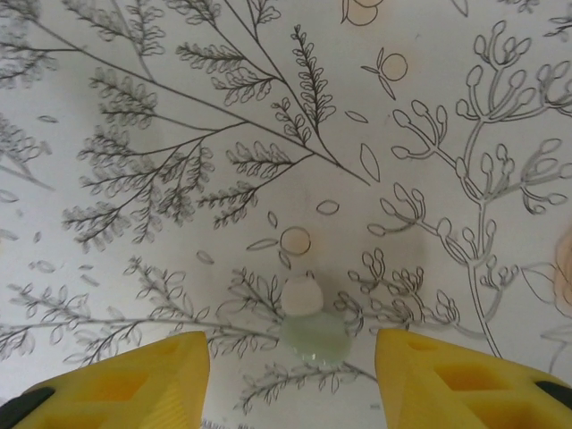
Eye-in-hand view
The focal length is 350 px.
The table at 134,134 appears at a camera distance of 97 millimetres.
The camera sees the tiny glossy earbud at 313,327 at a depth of 98 millimetres.
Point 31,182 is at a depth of 101 millimetres.
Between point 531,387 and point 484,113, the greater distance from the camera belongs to point 484,113.
